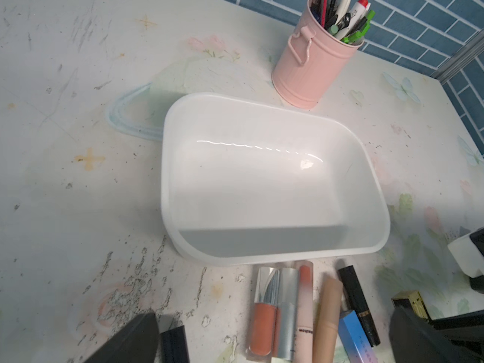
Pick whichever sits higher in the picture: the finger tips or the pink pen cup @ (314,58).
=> The pink pen cup @ (314,58)
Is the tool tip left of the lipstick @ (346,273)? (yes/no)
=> Yes
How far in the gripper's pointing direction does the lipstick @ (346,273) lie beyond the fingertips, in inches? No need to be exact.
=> 6
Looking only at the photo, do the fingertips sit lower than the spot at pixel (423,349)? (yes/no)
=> No
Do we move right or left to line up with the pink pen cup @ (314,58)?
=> right
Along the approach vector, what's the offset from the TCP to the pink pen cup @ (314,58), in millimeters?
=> 310
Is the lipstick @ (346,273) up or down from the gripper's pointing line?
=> down
